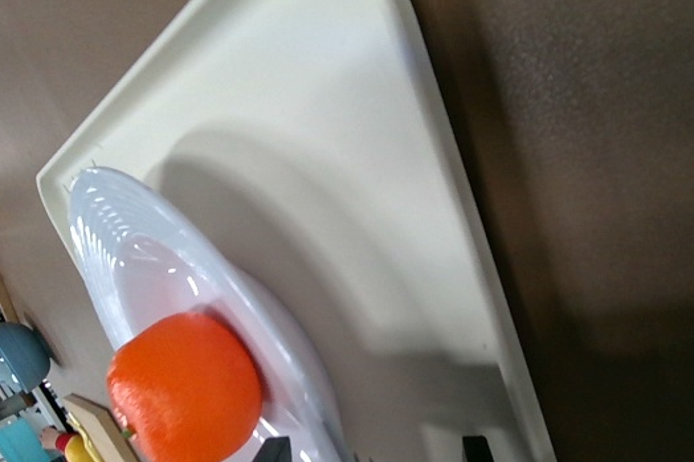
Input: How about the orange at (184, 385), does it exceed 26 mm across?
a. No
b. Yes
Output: b
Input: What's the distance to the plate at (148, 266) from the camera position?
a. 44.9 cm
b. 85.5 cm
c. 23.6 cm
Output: c
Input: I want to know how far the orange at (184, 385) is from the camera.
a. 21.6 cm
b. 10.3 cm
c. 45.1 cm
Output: a
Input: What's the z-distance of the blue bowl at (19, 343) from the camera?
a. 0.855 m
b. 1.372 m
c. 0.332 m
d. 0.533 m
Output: a
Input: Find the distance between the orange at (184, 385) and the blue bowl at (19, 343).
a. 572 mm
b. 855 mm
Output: b
